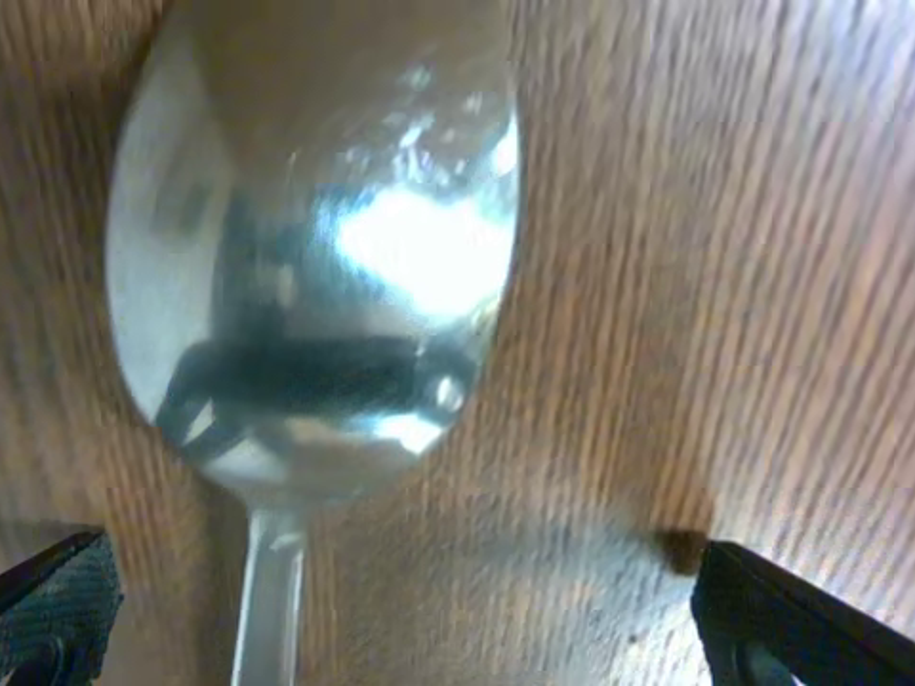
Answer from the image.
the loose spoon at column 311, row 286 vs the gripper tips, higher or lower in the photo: higher
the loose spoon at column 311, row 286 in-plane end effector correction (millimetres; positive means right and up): -10, +47
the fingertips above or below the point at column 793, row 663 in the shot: above
